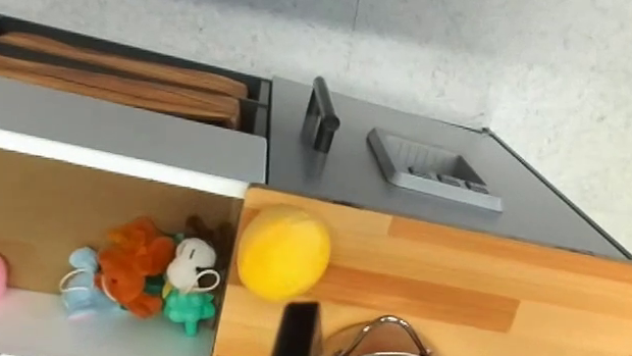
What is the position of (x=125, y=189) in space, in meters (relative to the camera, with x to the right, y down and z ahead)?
(-0.149, 0.010, 0.621)

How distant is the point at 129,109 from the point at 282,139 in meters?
0.133

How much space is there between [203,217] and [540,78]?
0.620 m

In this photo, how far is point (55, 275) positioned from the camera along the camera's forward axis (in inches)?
25.61

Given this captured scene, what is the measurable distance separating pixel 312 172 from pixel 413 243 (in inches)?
4.29

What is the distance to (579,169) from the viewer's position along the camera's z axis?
1.100 m

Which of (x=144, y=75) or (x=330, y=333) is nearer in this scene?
(x=330, y=333)

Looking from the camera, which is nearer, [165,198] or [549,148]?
[165,198]

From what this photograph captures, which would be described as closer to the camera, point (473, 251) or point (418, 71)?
point (473, 251)

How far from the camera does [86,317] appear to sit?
632mm

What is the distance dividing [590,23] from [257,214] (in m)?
0.700

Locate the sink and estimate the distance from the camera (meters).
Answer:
(17, 204), 0.627 meters

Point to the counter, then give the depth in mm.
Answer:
(453, 273), 550 mm

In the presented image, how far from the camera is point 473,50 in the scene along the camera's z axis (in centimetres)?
104.5

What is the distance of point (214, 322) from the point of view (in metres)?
0.633

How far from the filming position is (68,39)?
3.253 ft

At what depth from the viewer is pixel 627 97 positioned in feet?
3.506

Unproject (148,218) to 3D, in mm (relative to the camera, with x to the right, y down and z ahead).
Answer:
(-135, 34, 630)

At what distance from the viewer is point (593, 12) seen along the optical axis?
1032 mm

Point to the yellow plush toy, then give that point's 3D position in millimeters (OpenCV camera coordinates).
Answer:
(283, 252), at (-21, 51, 511)
